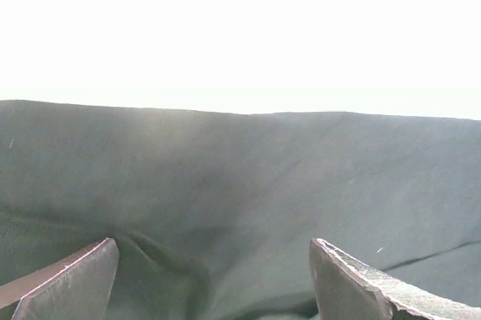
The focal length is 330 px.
Forward gap along the gripper's axis between gripper tips and the cloth located at (x=230, y=193) in inches?
1.6 inches

How far sideways must you move the gripper to be aligned with the cloth located at (x=230, y=193) in inches?
right: 0.4 inches

